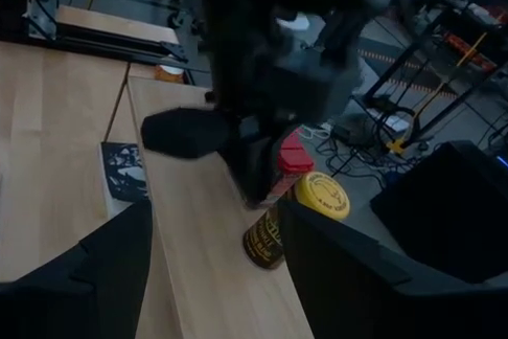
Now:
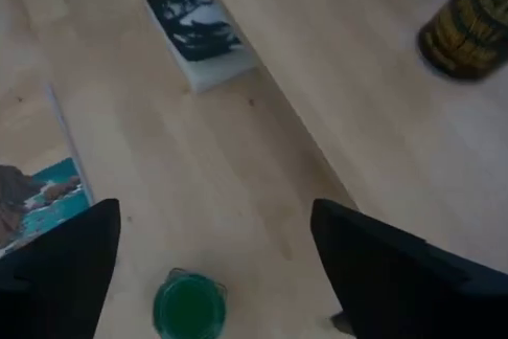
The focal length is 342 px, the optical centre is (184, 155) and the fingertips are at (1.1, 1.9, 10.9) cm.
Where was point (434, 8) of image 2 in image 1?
[257, 222]
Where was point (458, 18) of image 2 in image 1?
[258, 229]
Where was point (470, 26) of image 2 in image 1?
[261, 235]
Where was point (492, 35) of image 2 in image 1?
[269, 242]
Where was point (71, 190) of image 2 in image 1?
out of view
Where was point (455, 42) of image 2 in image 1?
[255, 241]
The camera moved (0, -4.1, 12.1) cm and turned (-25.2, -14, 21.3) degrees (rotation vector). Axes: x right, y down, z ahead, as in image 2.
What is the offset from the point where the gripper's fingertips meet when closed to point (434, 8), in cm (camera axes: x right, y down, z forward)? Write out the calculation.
Same point in image 1: (257, 222)
Lens distortion: small
Corrected for the turn = (257, 222) rotated by (25.2, 14, -21.3) degrees = (347, 18)
Shift in x = 347 - 434 = -87 px
Pixels from centre = 347 - 184 = 163 px
Depth = (focal length * move right - pixels from centre * move ahead) / shift = (342 * 0 - 163 * 12.1) / (-87) = (0 - 1972.3) / (-87) = -1972.3 / (-87) = 22.7 cm
Right of the camera ~ 16.9 cm
Down from the camera ~ -9.8 cm
From the fingertips = (right, down, depth) - fingertips = (16.9, -9.8, 22.7) - (1.1, 1.9, 10.9) = (15.8, -11.7, 11.8) cm
Between the fingers? no
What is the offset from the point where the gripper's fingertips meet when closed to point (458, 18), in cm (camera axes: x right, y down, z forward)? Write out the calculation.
Same point in image 1: (258, 229)
Lens distortion: small
Corrected for the turn = (258, 229) rotated by (25.2, 14, -21.3) degrees = (350, 25)
Shift in x = 350 - 458 = -108 px
Pixels from centre = 350 - 184 = 166 px
Depth = (focal length * move right - pixels from centre * move ahead) / shift = (342 * 0 - 166 * 12.1) / (-108) = (0 - 2008.6) / (-108) = -2008.6 / (-108) = 18.6 cm
Right of the camera ~ 15.1 cm
Down from the camera ~ -7.5 cm
From the fingertips = (right, down, depth) - fingertips = (15.1, -7.5, 18.6) - (1.1, 1.9, 10.9) = (14.0, -9.4, 7.7) cm
Between the fingers? no
